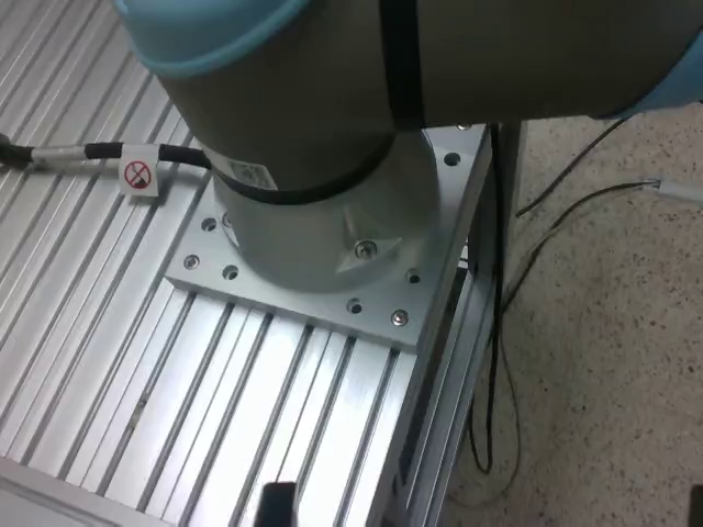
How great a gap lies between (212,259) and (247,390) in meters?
0.092

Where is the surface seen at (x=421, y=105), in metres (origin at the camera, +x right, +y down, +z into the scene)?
(0.030, -0.067, 0.281)

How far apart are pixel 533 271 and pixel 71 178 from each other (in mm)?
972

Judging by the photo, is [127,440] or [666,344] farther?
[666,344]

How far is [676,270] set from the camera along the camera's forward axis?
1264 millimetres

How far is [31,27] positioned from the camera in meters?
0.619

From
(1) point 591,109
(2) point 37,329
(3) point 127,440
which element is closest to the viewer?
(1) point 591,109

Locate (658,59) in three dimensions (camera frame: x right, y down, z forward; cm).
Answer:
(11.4, -7.6, 25.0)

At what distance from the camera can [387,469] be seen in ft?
1.356

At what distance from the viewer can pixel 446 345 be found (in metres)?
1.112

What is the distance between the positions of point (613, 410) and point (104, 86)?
981 millimetres

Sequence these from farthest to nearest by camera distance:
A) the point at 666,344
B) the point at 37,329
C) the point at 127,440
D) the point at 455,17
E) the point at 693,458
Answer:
1. the point at 666,344
2. the point at 693,458
3. the point at 37,329
4. the point at 127,440
5. the point at 455,17

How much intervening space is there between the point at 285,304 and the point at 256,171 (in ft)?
0.406

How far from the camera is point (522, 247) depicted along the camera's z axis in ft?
4.393

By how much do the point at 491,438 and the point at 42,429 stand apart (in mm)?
882

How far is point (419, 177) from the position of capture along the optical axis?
41.1 cm

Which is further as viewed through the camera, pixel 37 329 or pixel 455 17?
pixel 37 329

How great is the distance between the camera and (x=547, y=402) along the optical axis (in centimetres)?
120.0

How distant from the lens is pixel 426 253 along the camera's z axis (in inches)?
17.25

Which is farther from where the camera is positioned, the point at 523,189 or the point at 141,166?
the point at 523,189

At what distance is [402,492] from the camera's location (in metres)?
1.002

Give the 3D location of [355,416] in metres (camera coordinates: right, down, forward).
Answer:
(0.003, 0.095, 0.421)

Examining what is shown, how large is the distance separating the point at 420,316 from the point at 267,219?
11.4 cm
